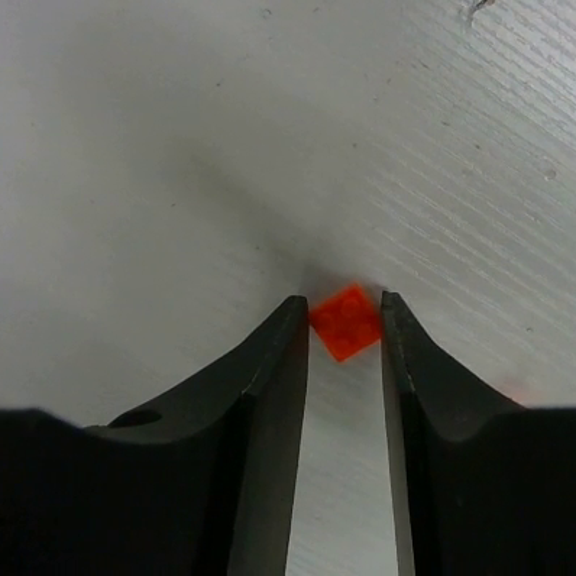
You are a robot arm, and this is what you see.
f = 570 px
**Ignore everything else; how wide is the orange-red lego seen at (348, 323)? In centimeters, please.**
1.6 cm.

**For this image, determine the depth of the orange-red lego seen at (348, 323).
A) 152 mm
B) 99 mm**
A

